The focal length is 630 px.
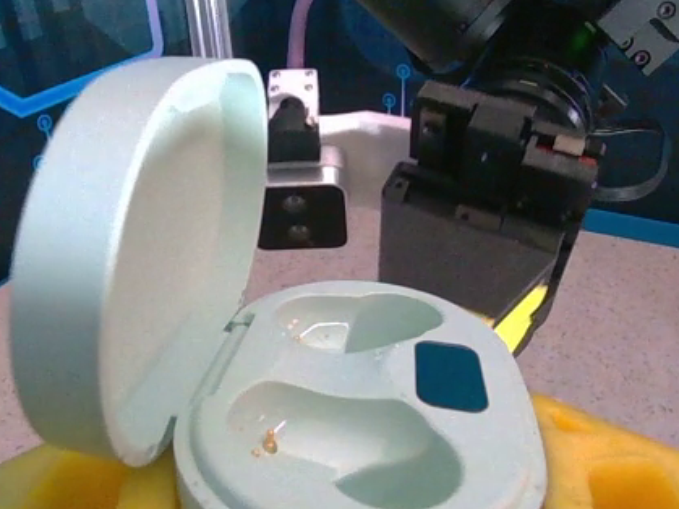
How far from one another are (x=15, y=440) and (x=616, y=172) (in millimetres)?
623

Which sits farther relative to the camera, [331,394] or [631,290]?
[631,290]

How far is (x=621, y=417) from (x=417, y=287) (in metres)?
0.343

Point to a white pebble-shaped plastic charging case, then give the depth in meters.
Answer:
(360, 453), 0.066 meters

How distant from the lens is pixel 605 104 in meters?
0.271

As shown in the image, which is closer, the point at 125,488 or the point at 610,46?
the point at 125,488

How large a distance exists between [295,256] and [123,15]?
0.351 m

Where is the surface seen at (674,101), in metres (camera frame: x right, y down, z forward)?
(0.339, -0.155, 0.617)

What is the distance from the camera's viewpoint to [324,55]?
0.781 meters

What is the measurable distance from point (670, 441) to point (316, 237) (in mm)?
322

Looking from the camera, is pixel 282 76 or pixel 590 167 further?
pixel 282 76

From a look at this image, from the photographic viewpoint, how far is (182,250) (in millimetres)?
82

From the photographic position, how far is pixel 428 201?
0.210m

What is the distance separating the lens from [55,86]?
660mm

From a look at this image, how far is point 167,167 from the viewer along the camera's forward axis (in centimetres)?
7.4

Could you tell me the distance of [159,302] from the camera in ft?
0.250

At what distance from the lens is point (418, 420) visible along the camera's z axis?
0.214 ft

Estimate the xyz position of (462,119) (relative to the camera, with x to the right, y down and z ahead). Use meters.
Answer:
(0.041, -0.045, 0.205)
